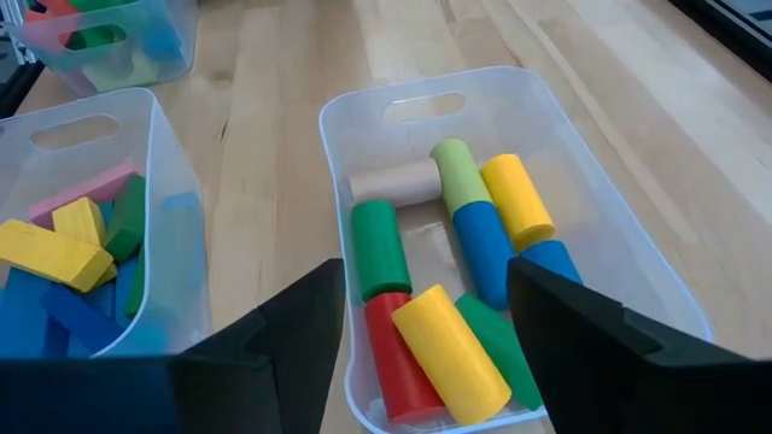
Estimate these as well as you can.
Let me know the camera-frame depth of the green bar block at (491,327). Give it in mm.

201 millimetres

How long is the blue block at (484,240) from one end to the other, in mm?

67 millimetres

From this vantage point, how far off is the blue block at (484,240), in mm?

233 millimetres

